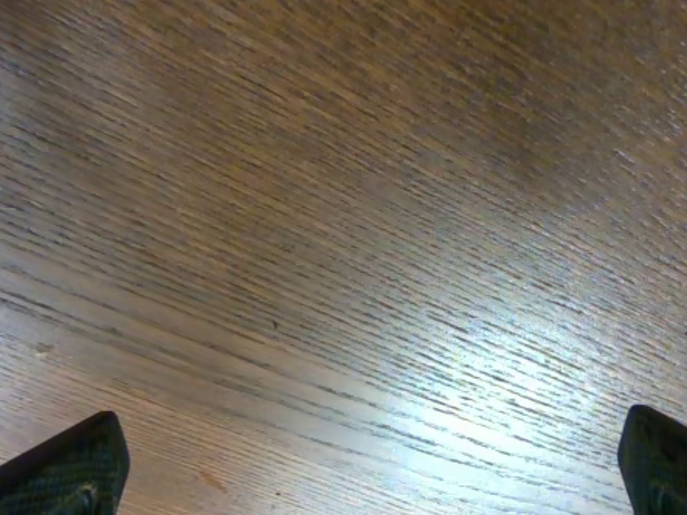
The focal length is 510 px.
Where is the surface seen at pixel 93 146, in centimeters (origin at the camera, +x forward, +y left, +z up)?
(11.1, 5.3, 2.4)

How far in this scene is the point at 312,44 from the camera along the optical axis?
9.7cm

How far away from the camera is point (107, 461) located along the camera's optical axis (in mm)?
92

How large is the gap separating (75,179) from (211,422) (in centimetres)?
7.8

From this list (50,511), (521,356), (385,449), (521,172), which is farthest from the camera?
(385,449)

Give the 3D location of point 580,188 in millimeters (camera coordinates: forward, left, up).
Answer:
(107, -52, 15)

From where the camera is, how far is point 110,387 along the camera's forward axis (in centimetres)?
14.6

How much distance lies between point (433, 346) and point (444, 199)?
0.042 m

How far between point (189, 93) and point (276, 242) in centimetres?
3.7

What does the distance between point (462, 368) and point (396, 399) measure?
0.070 feet

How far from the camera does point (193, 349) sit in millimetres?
137

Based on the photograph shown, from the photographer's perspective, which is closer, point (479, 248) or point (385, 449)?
point (479, 248)

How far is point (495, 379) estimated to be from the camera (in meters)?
0.135

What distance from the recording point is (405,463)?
154 millimetres

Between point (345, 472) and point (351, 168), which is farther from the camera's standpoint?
point (345, 472)

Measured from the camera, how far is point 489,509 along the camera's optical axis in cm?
16.3

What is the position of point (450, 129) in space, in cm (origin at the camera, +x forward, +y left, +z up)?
(10.3, -2.2, 2.6)

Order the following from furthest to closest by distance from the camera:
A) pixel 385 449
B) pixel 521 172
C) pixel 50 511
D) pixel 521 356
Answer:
pixel 385 449 > pixel 521 356 > pixel 521 172 > pixel 50 511

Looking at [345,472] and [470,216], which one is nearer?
[470,216]

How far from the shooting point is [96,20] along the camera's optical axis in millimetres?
99

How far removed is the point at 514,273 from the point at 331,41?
0.218 ft

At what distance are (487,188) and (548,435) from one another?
8.2 cm

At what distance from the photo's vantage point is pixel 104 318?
5.29 inches
